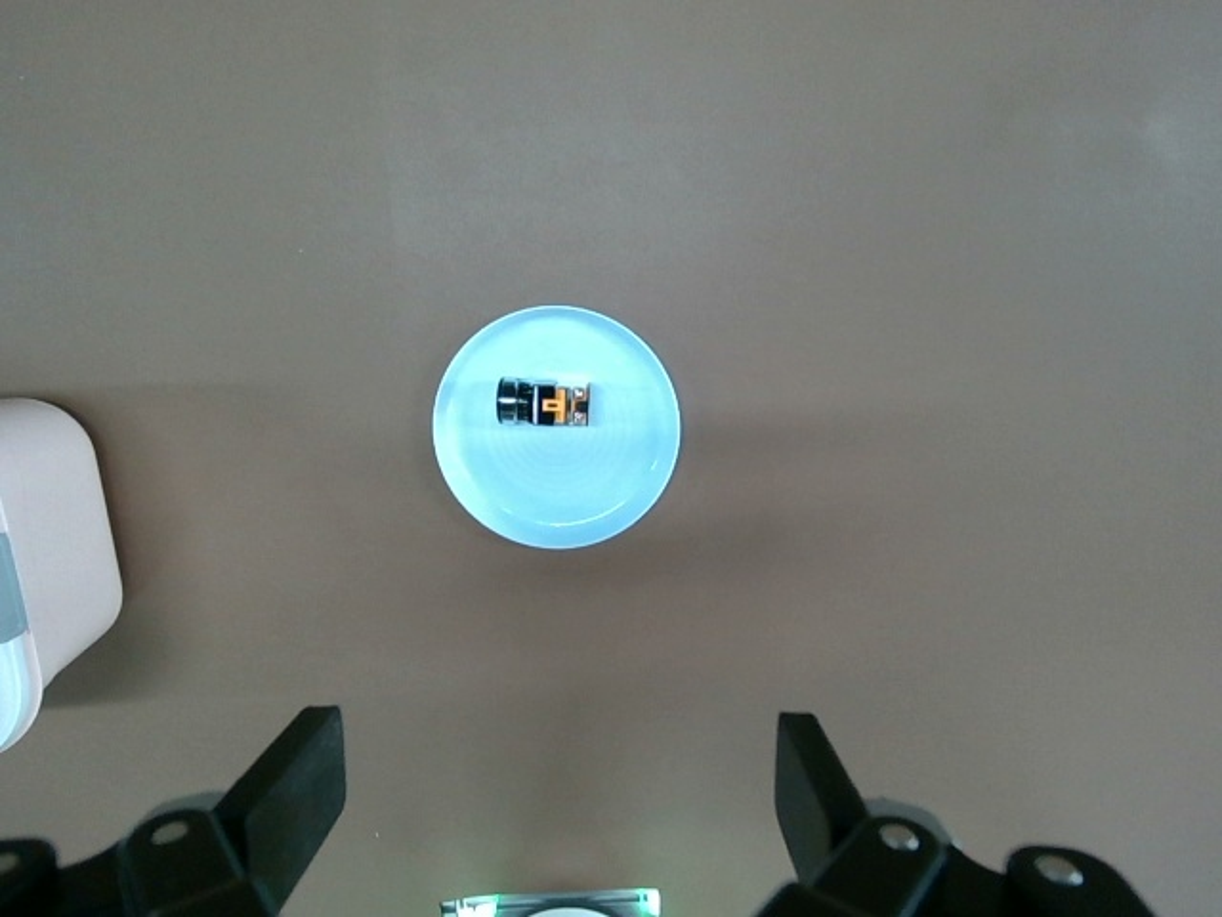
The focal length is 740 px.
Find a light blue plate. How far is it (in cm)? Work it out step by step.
Location: (545, 486)
Edges: (434, 426), (678, 426)
Size in pixels = 678 - 434 = 244 px
Actual size ~ 18.4 cm
Depth = focal length * actual size / size in pixels = 740 * 18.4 / 244 = 55.8 cm
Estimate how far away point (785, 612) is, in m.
0.611
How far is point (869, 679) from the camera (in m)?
0.627
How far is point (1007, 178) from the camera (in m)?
0.539
